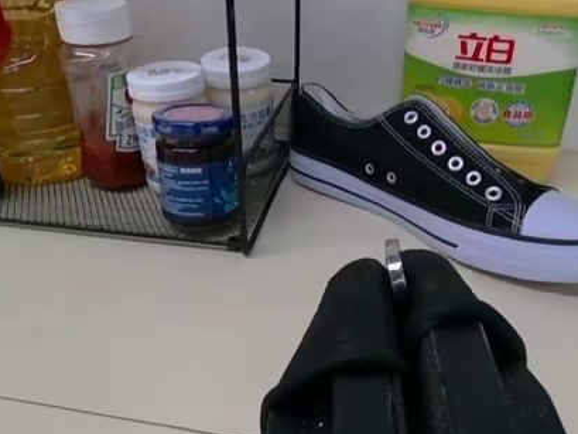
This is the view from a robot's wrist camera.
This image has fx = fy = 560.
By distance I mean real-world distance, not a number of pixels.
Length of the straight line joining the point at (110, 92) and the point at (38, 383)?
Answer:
22.6 centimetres
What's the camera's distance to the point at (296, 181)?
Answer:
48.8 centimetres
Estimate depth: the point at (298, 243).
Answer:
40.4 centimetres
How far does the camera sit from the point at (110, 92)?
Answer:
43.2 centimetres
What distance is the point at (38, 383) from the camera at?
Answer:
29.4 centimetres
